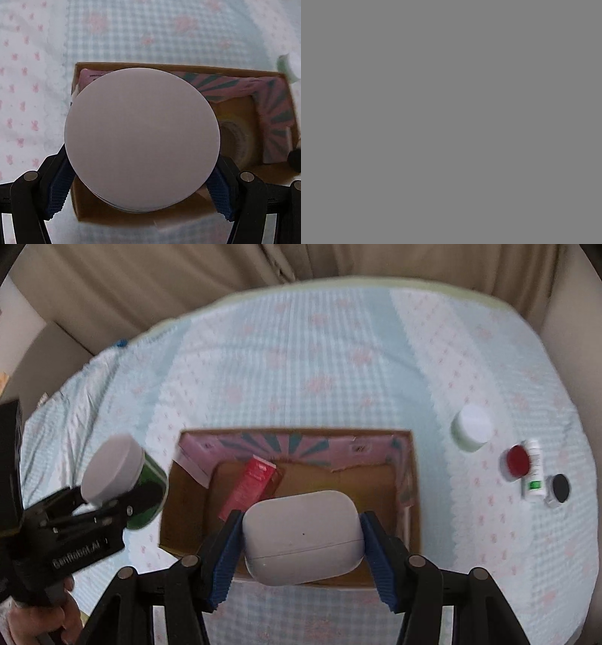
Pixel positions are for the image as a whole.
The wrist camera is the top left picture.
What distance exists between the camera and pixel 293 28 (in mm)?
453

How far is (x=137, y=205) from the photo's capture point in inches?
3.03

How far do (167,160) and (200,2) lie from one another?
426 millimetres

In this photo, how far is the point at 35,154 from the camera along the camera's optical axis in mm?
259

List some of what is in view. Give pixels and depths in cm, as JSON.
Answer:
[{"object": "broad white lid", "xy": [142, 139], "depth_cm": 8.5}]

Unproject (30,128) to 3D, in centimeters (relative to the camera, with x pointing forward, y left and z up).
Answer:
(26.3, 18.2, -1.7)

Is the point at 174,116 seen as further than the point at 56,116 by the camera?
No

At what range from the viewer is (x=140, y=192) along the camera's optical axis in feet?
0.257

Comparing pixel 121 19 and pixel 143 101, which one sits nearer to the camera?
pixel 143 101

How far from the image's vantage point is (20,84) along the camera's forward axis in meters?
0.270

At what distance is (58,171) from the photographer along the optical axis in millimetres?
84

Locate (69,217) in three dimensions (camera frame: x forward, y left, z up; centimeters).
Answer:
(25.2, 11.5, -14.8)

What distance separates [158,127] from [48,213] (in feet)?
0.199

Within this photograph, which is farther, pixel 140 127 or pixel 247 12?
pixel 247 12

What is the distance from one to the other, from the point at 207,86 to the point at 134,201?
222 mm

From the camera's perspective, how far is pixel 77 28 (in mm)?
308

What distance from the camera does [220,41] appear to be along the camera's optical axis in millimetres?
368

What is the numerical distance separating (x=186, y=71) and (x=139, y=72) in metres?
0.148
